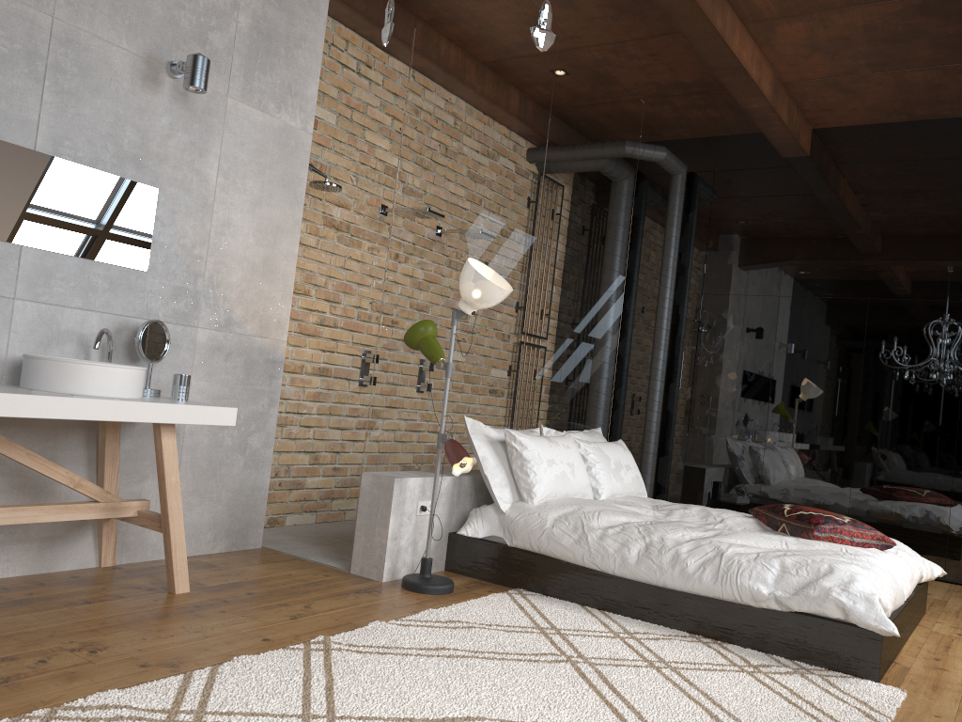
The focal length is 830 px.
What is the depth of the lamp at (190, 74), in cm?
371.3
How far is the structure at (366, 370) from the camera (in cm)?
560.1
